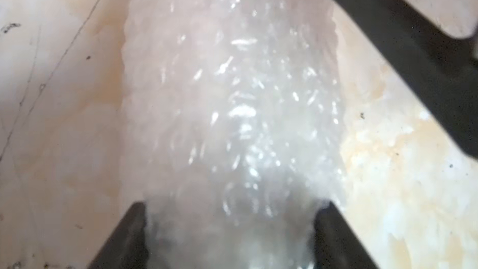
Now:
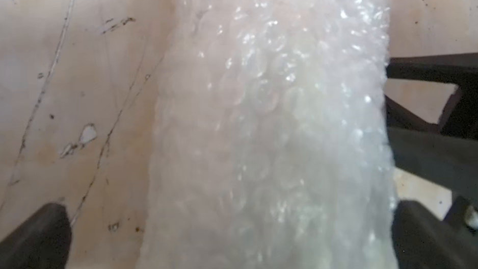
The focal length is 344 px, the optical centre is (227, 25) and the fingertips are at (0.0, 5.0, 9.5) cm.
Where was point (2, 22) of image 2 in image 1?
out of view
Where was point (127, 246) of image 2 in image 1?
out of view
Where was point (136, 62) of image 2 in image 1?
[26, 73]
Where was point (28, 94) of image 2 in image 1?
out of view
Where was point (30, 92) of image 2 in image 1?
out of view
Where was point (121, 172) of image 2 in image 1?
[18, 203]
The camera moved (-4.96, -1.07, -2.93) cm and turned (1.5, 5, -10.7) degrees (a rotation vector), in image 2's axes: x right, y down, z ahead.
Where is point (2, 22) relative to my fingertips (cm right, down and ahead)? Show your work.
Same point in image 1: out of view, so can't triangulate
Depth ~ 13.2 cm
Right of the camera = (x - centre x) * depth / focal length = (2 - 227) * 13.2 / 344 = -8.6 cm
Down from the camera = (y - centre y) * depth / focal length = (22 - 25) * 13.2 / 344 = -0.1 cm
From the fingertips = (right, down, depth) - fingertips = (-8.6, -0.1, 13.2) - (0.0, 5.0, 9.5) = (-8.6, -5.1, 3.7) cm
Between the fingers? no
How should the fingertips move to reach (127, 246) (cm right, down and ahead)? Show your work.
Same point in image 1: out of view, so can't triangulate
Depth ~ 13.7 cm
Right of the camera ~ -4.0 cm
Down from the camera ~ 8.2 cm
From the fingertips = (right, down, depth) - fingertips = (-4.0, 8.2, 13.7) - (0.0, 5.0, 9.5) = (-4.0, 3.2, 4.2) cm
Between the fingers? no
